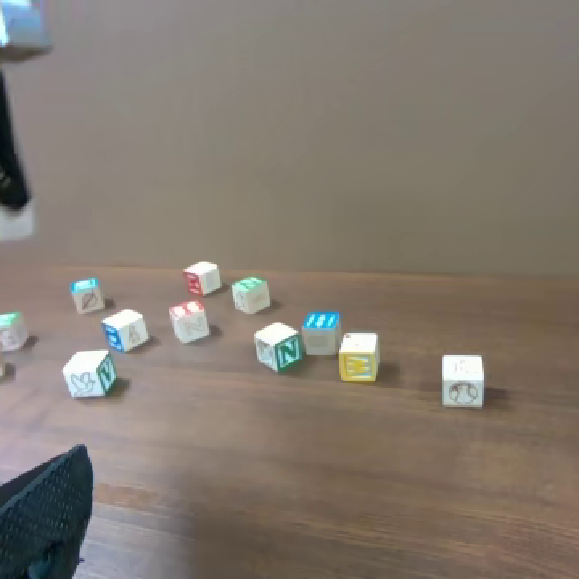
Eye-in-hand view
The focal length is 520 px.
The side offset from the fingertips to the pale cube at column 462, row 367 works out to 88 millimeters to the right.
Depth-wise, along the approach, the pale cube at column 462, row 367 lies in front of the fingers by 266 millimeters.
